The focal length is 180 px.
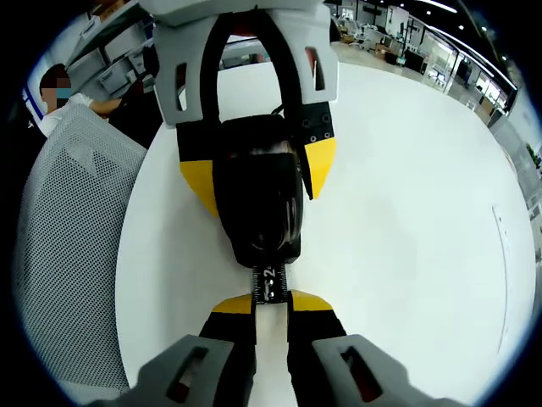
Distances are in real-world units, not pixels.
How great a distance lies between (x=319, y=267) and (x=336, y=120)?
0.183 meters

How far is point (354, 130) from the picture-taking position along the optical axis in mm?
196

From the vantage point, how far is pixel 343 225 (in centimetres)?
14.4

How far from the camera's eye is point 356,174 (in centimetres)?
16.6

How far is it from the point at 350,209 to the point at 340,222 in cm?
1.6

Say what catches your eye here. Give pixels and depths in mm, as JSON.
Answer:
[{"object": "blade", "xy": [268, 282], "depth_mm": 115}, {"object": "case", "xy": [258, 195], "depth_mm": 80}]

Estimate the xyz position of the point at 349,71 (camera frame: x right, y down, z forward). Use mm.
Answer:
(172, -317, 294)

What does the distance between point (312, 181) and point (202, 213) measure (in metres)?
0.104

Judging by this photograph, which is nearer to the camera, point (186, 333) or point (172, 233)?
point (186, 333)

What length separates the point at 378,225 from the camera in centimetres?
14.1

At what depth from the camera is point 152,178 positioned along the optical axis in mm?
186

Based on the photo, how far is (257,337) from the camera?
0.110 meters

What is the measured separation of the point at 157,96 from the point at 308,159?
0.317 feet

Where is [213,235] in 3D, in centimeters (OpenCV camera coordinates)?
(-5.2, 2.2, 14.8)

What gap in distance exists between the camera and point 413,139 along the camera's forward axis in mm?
189

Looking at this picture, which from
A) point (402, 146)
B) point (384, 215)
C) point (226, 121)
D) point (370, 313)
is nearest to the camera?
point (226, 121)

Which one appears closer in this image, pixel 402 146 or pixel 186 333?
pixel 186 333

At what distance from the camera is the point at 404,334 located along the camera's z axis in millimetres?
95
